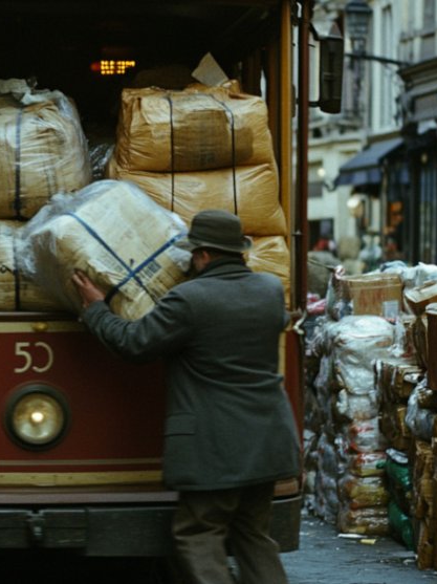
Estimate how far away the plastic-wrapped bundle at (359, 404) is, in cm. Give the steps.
Endpoints: (334, 402), (378, 410)
Real size ≈ 26.6 cm
Size in pixels = √((378 - 334)² + (410 - 402)²) = 45 px
Focal length ≈ 1590 px
Depth = focal length · real size / size in pixels = 1590 · 26.6 / 45 = 939.9 cm
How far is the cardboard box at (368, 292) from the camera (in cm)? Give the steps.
Endpoints: (341, 286), (403, 286)
Real size ≈ 39.0 cm
Size in pixels = 403 - 341 = 62 px
Depth = focal length · real size / size in pixels = 1590 · 39.0 / 62 = 1000.2 cm
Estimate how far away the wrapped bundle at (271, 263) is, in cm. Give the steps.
Endpoints: (286, 238), (286, 302)
Real size ≈ 27.5 cm
Size in pixels = 302 - 238 = 64 px
Depth = focal length · real size / size in pixels = 1590 · 27.5 / 64 = 683.2 cm
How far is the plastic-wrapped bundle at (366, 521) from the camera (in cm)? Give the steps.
Endpoints: (337, 522), (389, 521)
Real size ≈ 30.8 cm
Size in pixels = √((389 - 337)² + (522 - 521)²) = 52 px
Depth = focal length · real size / size in pixels = 1590 · 30.8 / 52 = 941.8 cm
